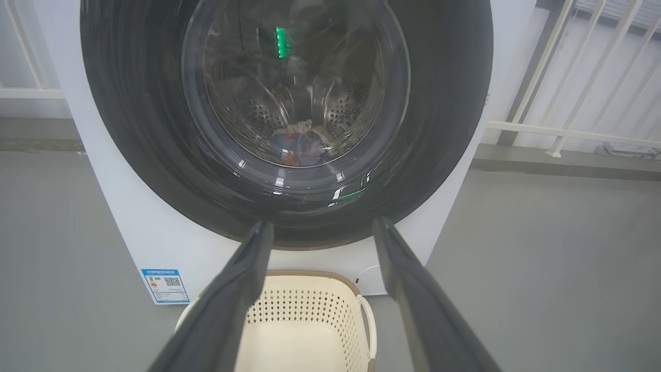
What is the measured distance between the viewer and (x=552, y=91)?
1.33 m

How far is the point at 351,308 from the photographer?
0.46m

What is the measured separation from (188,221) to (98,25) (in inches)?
11.02

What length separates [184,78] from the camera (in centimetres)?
31.2

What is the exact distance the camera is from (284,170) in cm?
41.1

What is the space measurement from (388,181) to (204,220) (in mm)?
277

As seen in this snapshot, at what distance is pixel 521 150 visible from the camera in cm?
148.1

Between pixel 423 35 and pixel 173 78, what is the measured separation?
30.5 cm

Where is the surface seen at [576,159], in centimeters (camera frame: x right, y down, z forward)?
(147.6, -12.4, 144.1)

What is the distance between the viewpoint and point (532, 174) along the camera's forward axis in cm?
137.5

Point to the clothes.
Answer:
[299,142]

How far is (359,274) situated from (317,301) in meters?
0.10

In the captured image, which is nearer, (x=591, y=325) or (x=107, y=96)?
(x=107, y=96)

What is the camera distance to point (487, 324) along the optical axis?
1.849 ft

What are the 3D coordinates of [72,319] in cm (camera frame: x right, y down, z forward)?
(-51.4, 27.9, 47.4)

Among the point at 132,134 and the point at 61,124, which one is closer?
the point at 132,134

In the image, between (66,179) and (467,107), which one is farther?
(66,179)

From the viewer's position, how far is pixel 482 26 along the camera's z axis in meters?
0.27
